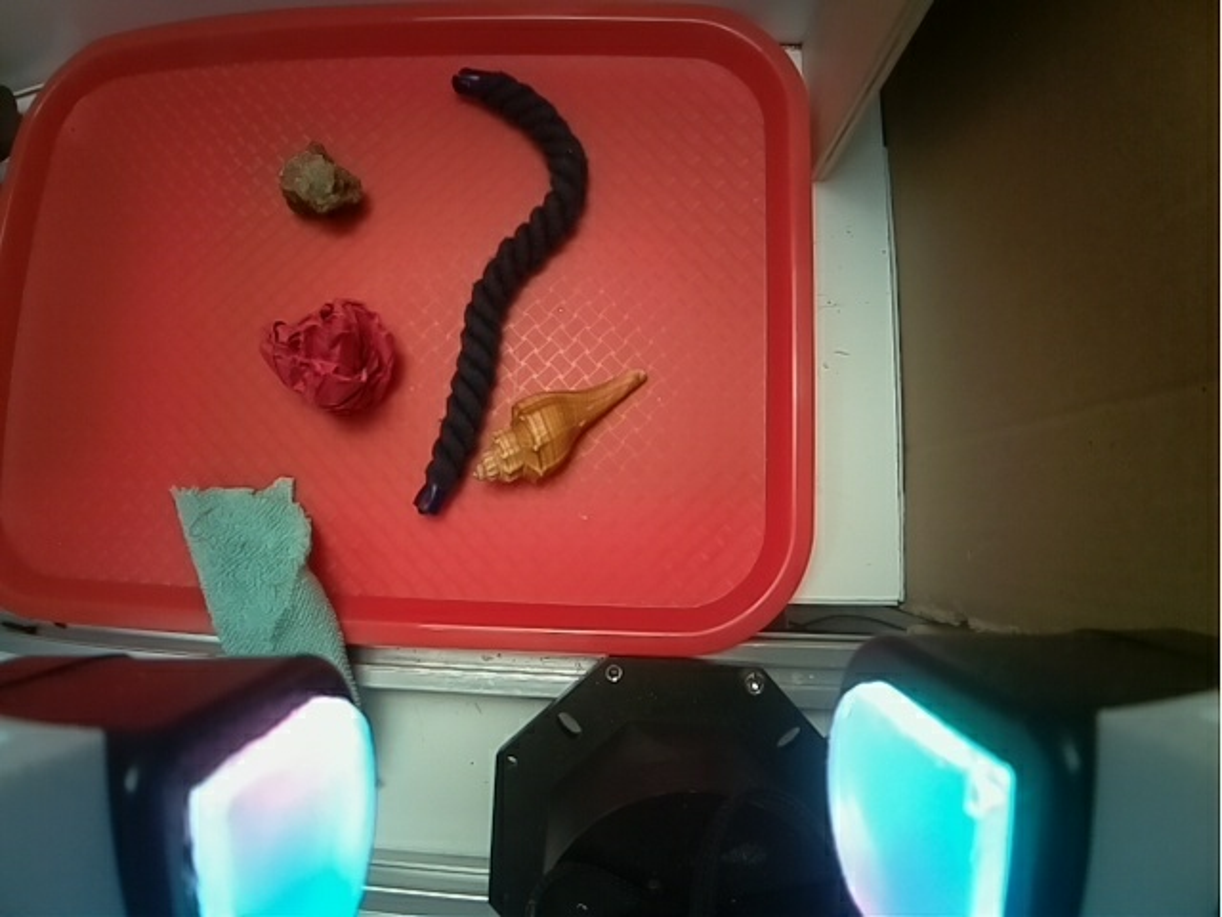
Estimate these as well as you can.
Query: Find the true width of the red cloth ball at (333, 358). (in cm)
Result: 4.9 cm
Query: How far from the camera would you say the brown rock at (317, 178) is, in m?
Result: 0.274 m
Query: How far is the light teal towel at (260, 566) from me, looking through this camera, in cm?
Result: 27.6 cm
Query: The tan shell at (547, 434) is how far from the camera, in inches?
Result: 10.4 in
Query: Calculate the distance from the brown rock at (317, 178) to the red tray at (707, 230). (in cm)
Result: 18.0 cm
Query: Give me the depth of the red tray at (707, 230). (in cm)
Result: 29.8 cm
